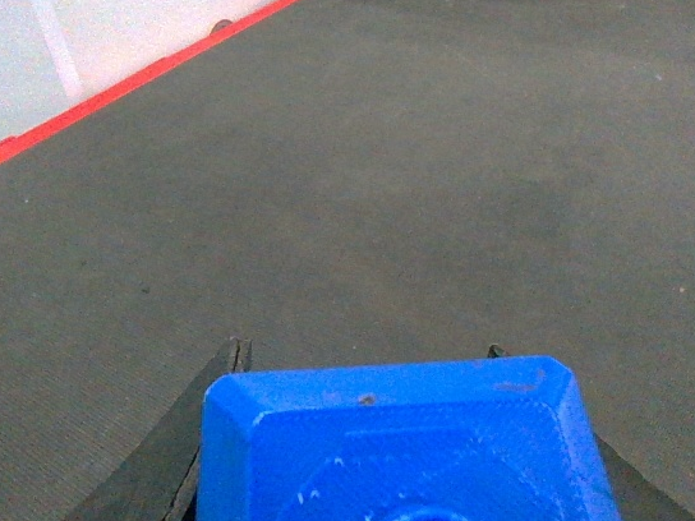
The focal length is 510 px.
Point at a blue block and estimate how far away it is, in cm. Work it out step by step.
Position in the image: (483, 441)
Edge pixels: (202, 440), (593, 440)
Apparent size = 593 − 202 = 391 px
Physical size ≈ 4.8 cm
Distance = focal length × physical size ÷ apparent size = 510 × 4.8 ÷ 391 = 6.3 cm
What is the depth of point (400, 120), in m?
0.606
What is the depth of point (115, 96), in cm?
69.5
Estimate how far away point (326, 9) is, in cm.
94.4
